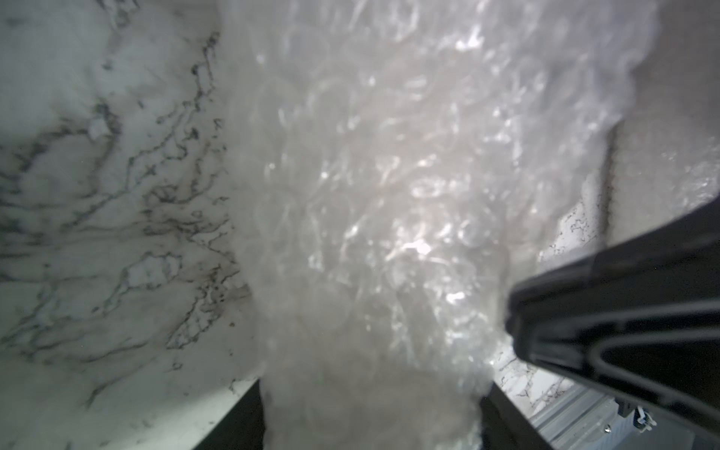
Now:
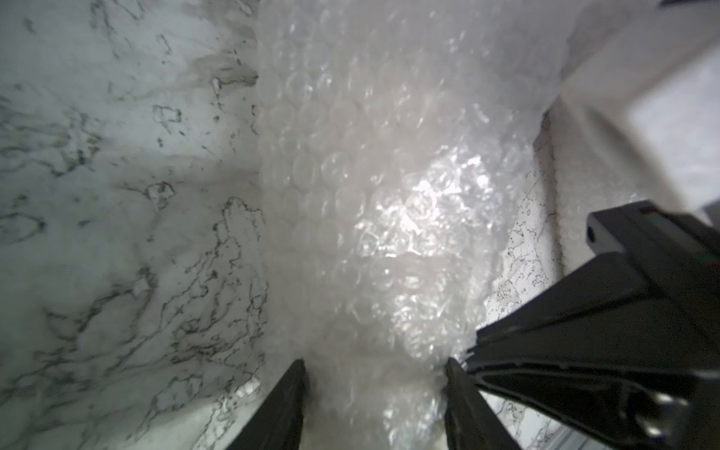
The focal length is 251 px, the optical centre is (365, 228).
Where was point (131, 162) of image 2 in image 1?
out of view
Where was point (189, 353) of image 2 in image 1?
[165, 226]
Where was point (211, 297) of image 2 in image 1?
[191, 162]
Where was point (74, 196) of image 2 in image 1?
out of view
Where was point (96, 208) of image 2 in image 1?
[28, 2]
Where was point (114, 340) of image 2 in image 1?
[69, 191]
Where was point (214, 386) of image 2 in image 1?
[196, 271]
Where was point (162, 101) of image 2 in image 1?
out of view
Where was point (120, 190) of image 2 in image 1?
out of view
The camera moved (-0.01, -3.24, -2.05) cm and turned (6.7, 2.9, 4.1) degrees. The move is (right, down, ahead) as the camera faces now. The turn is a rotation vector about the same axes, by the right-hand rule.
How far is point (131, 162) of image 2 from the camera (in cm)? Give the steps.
In image 1: out of view, so can't triangulate
Depth by eye ≈ 8.7 cm
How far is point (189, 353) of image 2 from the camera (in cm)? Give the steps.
In image 1: (165, 226)
Lens distortion: small, but non-square pixels can throw off triangulation
Depth by eye ≈ 9.9 cm
